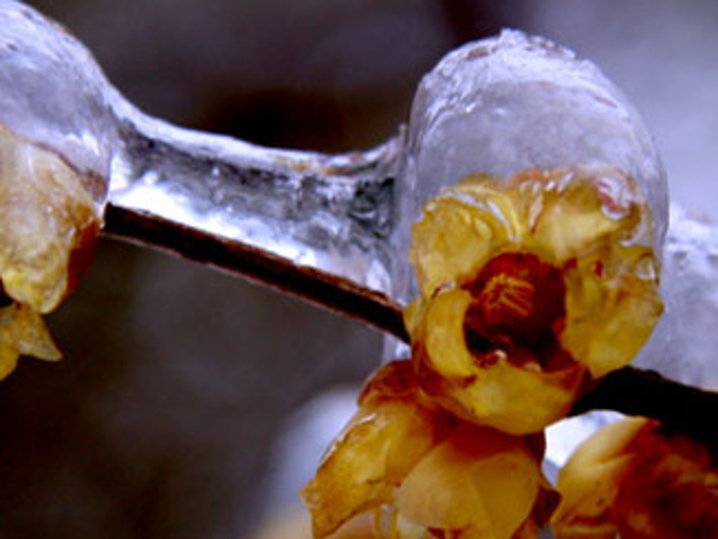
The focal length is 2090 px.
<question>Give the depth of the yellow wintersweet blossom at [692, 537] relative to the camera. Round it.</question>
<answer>around 14cm</answer>
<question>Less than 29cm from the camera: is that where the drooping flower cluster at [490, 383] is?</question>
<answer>yep</answer>
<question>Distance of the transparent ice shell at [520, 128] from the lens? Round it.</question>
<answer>around 13cm</answer>
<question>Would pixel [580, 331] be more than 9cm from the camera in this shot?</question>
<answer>yep</answer>
